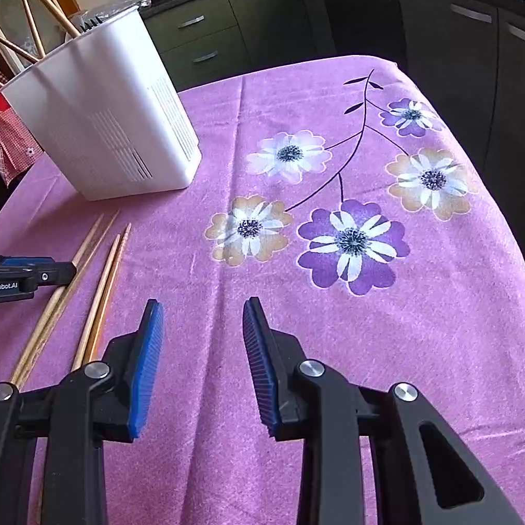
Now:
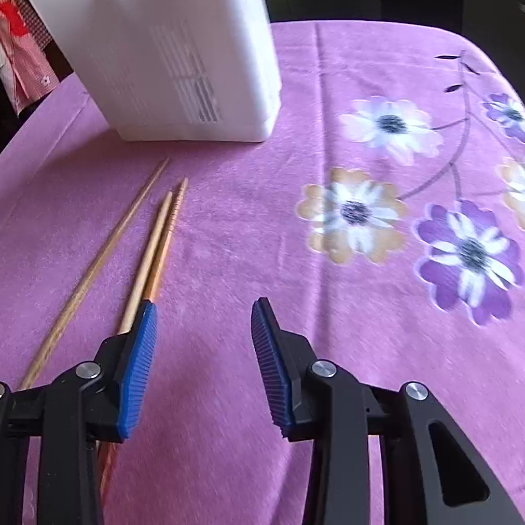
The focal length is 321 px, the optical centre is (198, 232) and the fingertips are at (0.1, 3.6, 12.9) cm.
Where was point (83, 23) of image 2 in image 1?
[43, 114]
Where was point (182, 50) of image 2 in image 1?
[113, 130]
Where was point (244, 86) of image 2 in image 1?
[160, 151]
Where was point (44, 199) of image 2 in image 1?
[29, 253]
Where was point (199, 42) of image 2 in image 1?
[122, 124]
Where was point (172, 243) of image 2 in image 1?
[119, 270]
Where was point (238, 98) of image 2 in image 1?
[159, 160]
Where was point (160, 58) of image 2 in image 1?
[99, 137]
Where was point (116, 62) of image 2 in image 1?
[71, 142]
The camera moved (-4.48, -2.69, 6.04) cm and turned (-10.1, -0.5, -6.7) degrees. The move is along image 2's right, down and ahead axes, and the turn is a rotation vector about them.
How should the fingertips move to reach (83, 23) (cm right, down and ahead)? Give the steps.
In image 1: (43, 114)
Lens distortion: too large to triangulate
Depth: about 15.9 cm
Right of the camera: about -7.2 cm
Down from the camera: about -13.1 cm
From the fingertips = (right, down, depth) - fingertips = (-7.2, -13.1, 15.9) - (0.1, 3.6, 12.9) = (-7.3, -16.7, 3.0) cm
Would closing now pinch that exact spot? no
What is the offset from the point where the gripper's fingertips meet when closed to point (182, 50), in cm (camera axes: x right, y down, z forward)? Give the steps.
In image 1: (113, 130)
Lens distortion: too large to triangulate
Depth: about 16.1 cm
Right of the camera: about -0.9 cm
Down from the camera: about -10.4 cm
From the fingertips = (right, down, depth) - fingertips = (-0.9, -10.4, 16.1) - (0.1, 3.6, 12.9) = (-1.0, -14.0, 3.2) cm
Would closing now pinch that exact spot? no
